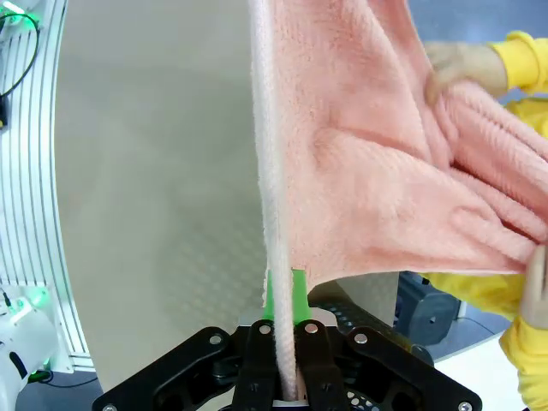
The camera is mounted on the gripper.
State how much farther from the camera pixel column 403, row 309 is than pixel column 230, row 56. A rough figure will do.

About 78cm

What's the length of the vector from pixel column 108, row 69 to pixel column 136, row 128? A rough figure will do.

About 11cm

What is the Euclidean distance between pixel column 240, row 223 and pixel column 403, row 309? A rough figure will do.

About 103cm

